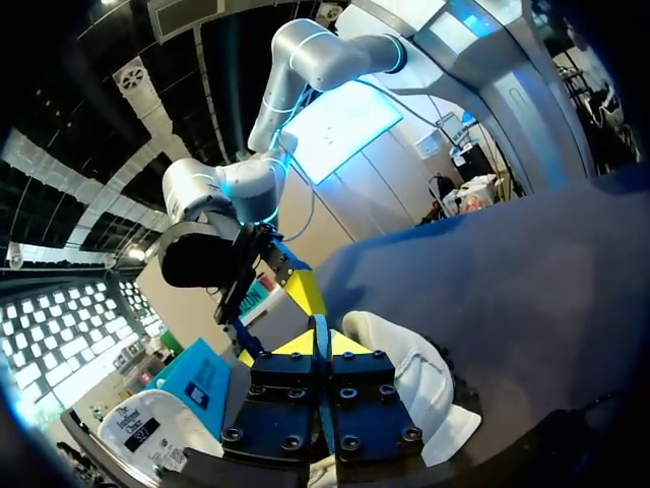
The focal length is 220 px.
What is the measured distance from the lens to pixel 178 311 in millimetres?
2035

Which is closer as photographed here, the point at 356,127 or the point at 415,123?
the point at 356,127

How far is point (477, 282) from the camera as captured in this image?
0.211 m

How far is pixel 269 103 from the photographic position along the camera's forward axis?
17.37 inches

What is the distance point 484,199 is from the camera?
1667 millimetres

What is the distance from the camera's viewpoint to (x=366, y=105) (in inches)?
61.46

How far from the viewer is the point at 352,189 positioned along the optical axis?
2.330m

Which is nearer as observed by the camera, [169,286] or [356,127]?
[356,127]

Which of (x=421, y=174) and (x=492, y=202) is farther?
(x=421, y=174)

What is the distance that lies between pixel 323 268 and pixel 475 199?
1.777 m

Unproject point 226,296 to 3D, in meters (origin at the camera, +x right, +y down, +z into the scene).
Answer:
(-0.112, 0.055, 0.229)

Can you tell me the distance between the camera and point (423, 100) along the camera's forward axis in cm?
198.5

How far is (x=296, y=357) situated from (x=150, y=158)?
21.504ft

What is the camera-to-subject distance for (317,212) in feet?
7.352

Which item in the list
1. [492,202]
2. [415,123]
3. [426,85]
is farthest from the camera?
[415,123]

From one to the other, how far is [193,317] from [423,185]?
3270mm

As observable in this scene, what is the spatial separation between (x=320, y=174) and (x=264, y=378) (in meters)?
1.937

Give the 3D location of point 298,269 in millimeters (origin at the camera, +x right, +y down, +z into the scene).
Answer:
(-22, 18, 185)

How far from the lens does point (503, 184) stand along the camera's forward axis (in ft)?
5.503

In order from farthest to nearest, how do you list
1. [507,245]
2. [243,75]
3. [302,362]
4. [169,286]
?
[243,75] → [169,286] → [507,245] → [302,362]

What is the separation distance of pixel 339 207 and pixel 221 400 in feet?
6.969

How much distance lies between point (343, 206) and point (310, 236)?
48.7cm

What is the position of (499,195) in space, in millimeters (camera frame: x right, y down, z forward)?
(1864, -565, 1659)
